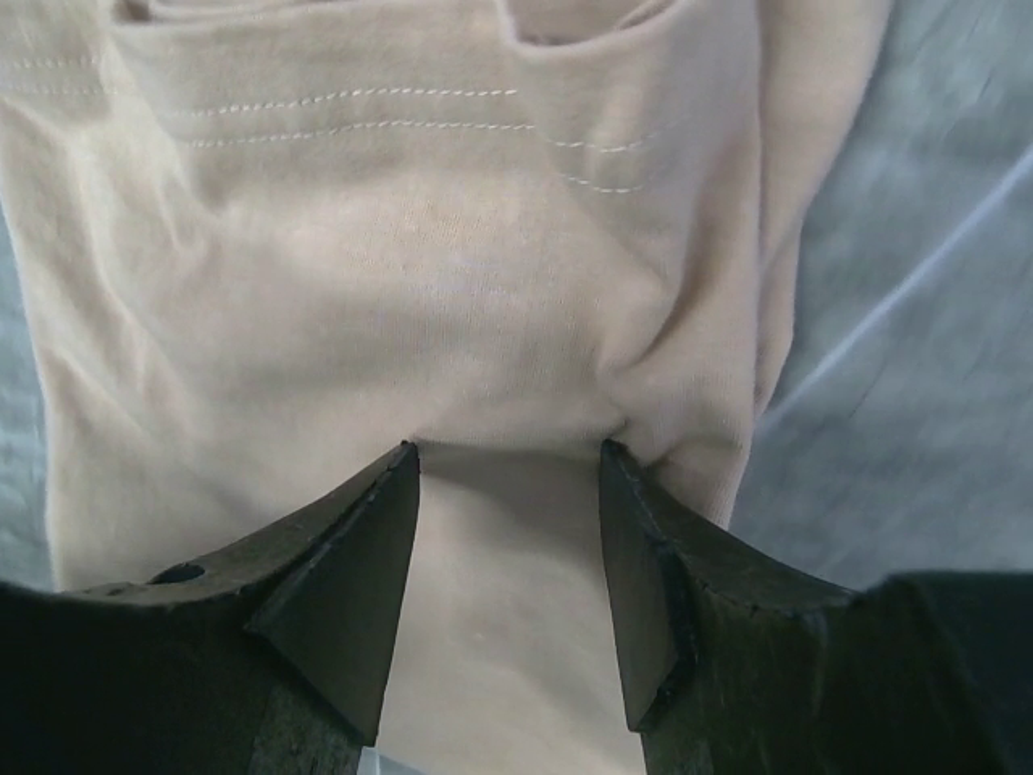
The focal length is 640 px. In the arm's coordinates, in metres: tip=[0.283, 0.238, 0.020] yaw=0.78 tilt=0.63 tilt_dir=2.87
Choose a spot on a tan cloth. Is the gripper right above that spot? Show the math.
Tan cloth: at (489, 233)
Going straight down, the gripper lands at: (509, 458)
Error right in the image ≈ -0.005 m
Error up in the image ≈ 0.052 m
Image right, in the arm's axes = (cos(yaw), sin(yaw)) = (cos(0.78), sin(0.78)) = (0.711, 0.703)
Image up, in the arm's axes = (-sin(yaw), cos(yaw)) = (-0.703, 0.711)
Move = error right * image right + error up * image up = -0.005 * (0.711, 0.703) + 0.052 * (-0.703, 0.711) = (-0.040, 0.033) m
Goal = tip + move = (0.283, 0.238) + (-0.040, 0.033) = (0.243, 0.271) m
Length of the move = sqrt((-0.040)^2 + 0.033^2) = 0.052 m
Lined up (within 0.02 m)? 0.052 >= 0.02, so no
